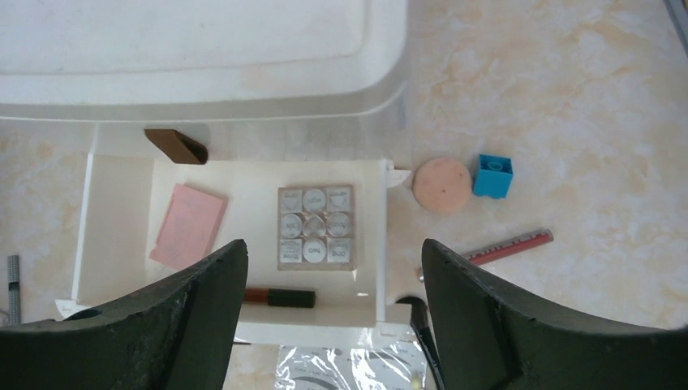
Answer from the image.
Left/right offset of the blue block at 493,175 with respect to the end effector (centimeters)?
Right by 14.7 centimeters.
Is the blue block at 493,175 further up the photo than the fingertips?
Yes.
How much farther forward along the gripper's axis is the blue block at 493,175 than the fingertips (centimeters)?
Around 15.1 centimeters.
